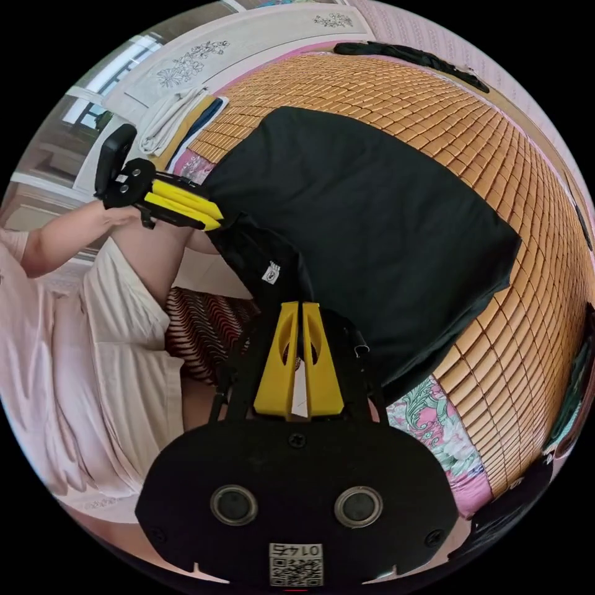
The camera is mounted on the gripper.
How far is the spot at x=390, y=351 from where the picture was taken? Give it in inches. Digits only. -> 6.2
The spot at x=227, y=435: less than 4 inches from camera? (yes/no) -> Yes.
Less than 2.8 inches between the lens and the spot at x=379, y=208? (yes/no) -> No.
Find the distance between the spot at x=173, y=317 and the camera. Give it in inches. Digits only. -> 11.7
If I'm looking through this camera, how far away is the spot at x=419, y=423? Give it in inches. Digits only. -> 5.8
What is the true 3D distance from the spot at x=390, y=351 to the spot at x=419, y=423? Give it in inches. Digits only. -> 4.3
